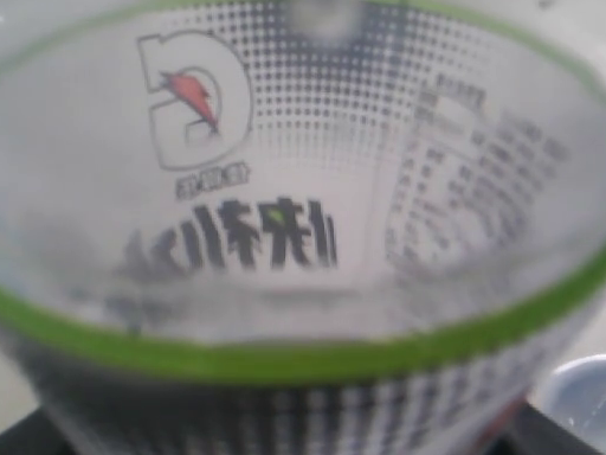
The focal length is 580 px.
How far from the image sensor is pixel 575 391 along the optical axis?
0.175m

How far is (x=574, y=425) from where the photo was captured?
6.68 inches

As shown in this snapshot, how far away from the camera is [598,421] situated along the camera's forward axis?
0.170 meters

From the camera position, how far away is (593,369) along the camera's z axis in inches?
6.92

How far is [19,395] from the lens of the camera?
0.218 metres
